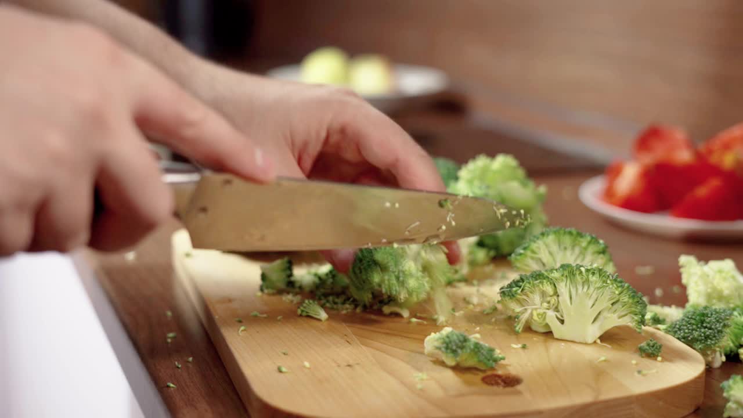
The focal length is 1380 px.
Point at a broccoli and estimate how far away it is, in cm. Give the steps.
Location: (573, 303)
Edges: (501, 298), (645, 307)
Span in the image = sqrt((645 - 501)^2 + (307 - 298)^2) = 144 px
Real span: about 7.1 cm
Distance from the camera = focal length * real span / span in the image = 1380 * 7.1 / 144 = 68.0 cm
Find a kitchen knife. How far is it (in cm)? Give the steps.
Location: (324, 213)
Edges: (178, 208), (523, 222)
Span in the image = sqrt((523 - 178)^2 + (222 - 208)^2) = 345 px
Real span: about 17.1 cm
Distance from the camera = focal length * real span / span in the image = 1380 * 17.1 / 345 = 68.4 cm
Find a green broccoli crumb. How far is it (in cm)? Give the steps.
Location: (461, 349)
Edges: (424, 341), (504, 359)
Span in the image = sqrt((504 - 424)^2 + (359 - 341)^2) = 82 px
Real span: about 3.8 cm
Distance from the camera = focal length * real span / span in the image = 1380 * 3.8 / 82 = 64.0 cm
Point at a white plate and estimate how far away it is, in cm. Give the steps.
Location: (404, 85)
Edges: (266, 74), (447, 87)
Span in the image = sqrt((447 - 266)^2 + (87 - 74)^2) = 181 px
Real span: about 20.3 cm
Distance from the camera = focal length * real span / span in the image = 1380 * 20.3 / 181 = 154.8 cm
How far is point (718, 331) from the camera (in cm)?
67.4
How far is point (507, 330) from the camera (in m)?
0.69
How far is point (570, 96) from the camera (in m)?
1.40
